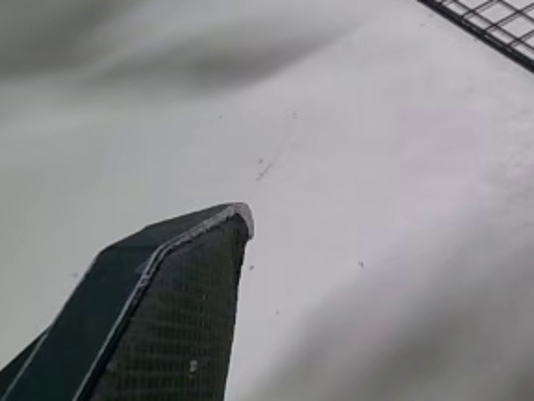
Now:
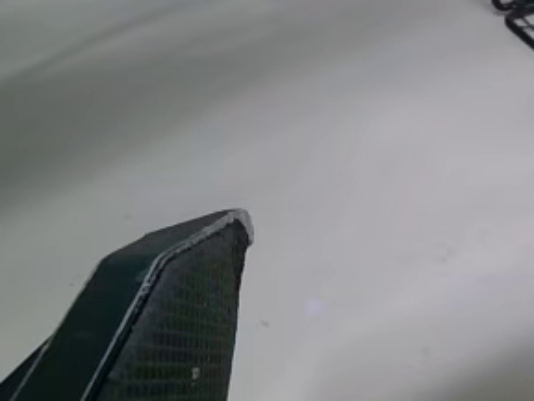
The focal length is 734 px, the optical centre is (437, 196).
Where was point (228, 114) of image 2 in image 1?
[19, 72]
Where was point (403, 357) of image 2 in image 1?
hidden
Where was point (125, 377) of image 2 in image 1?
on the gripper
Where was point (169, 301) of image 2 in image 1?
on the gripper
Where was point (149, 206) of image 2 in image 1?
out of view
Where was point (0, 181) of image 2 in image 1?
out of view
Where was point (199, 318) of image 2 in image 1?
on the gripper
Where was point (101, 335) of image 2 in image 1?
on the gripper
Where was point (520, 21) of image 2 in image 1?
out of view
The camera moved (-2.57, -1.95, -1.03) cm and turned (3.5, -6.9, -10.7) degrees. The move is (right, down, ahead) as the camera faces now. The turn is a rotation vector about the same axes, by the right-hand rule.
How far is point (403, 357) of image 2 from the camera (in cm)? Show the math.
In image 1: hidden, so can't triangulate
Estimated depth ≈ 20.5 cm
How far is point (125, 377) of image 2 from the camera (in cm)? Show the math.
In image 1: it moves with the camera, so can't triangulate
Estimated depth ≈ 6.5 cm
